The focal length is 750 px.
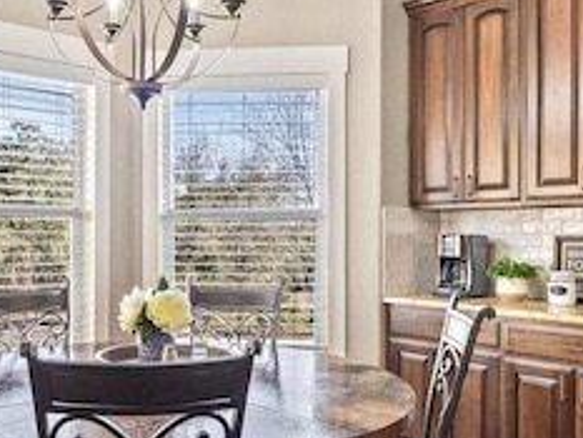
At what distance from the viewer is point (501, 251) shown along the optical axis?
4.31 meters

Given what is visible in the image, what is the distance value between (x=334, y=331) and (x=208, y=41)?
5.76 feet

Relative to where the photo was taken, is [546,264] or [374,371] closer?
[374,371]

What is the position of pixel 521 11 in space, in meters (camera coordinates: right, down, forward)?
(1.12, -1.02, 3.89)

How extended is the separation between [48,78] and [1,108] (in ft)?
0.99

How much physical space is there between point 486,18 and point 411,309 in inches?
61.5

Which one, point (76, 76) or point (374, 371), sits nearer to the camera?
point (374, 371)

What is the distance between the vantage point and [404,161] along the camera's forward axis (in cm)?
435

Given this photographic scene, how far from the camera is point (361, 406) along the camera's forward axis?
6.99ft

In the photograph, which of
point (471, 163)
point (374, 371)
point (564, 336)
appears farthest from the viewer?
point (471, 163)

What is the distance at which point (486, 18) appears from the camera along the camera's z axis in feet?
13.3

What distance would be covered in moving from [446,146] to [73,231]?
209cm

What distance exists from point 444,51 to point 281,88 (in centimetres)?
91

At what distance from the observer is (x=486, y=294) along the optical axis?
14.1ft

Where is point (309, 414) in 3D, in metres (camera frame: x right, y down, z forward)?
(0.04, 0.54, 2.04)

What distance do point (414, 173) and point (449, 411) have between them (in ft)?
7.58

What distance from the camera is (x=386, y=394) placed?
2.29 metres

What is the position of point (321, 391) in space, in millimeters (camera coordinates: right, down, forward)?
(86, 538, 2315)

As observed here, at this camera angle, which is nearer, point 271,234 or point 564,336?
point 564,336

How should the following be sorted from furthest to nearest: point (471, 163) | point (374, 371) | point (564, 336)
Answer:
point (471, 163), point (564, 336), point (374, 371)

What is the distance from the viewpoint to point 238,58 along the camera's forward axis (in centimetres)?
416

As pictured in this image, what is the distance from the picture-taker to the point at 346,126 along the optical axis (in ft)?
13.8

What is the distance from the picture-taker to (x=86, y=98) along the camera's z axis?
4.05 metres
